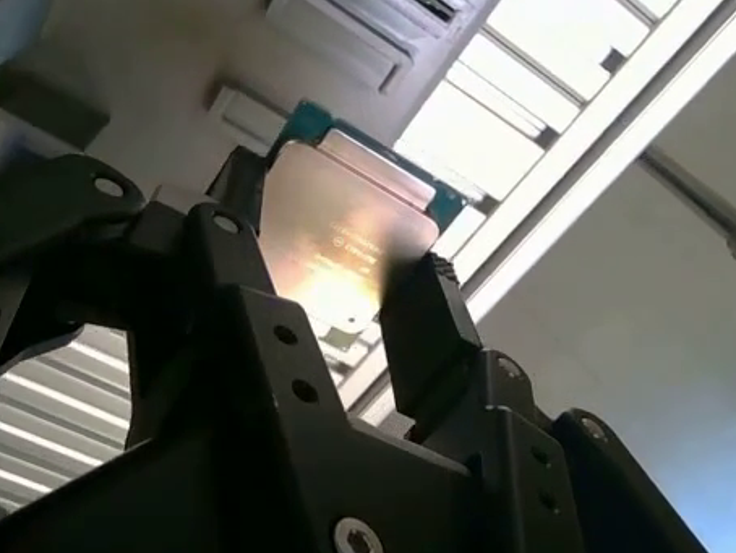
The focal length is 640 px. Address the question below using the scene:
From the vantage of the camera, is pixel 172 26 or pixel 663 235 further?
pixel 663 235

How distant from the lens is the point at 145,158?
0.881 ft

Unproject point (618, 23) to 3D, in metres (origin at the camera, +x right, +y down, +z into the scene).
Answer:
(0.101, -0.103, 0.264)

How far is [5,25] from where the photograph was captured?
188 millimetres

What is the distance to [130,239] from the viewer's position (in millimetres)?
102

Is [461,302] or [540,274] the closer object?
[461,302]

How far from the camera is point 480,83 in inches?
10.72

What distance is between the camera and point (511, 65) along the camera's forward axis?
26.9 centimetres

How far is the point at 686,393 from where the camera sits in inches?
61.93

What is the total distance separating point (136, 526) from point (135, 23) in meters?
0.224

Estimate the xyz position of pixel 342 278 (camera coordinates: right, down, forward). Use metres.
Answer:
(-0.006, 0.000, 0.143)

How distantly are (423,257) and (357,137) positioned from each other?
3.1 centimetres

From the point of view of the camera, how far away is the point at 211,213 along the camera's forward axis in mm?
111

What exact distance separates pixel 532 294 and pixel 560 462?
131.3 centimetres

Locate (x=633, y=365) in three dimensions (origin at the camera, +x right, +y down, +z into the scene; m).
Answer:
(0.599, 0.201, 1.508)

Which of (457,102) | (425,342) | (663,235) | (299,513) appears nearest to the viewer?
(299,513)

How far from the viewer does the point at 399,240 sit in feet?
0.469

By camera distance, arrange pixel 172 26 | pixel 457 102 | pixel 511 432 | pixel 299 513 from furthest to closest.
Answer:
1. pixel 457 102
2. pixel 172 26
3. pixel 511 432
4. pixel 299 513

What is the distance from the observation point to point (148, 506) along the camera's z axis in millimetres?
65

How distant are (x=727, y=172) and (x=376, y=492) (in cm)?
137.0

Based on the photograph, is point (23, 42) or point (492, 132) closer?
point (23, 42)

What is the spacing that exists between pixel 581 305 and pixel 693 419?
49.8 centimetres

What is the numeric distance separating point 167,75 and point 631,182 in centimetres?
114.9
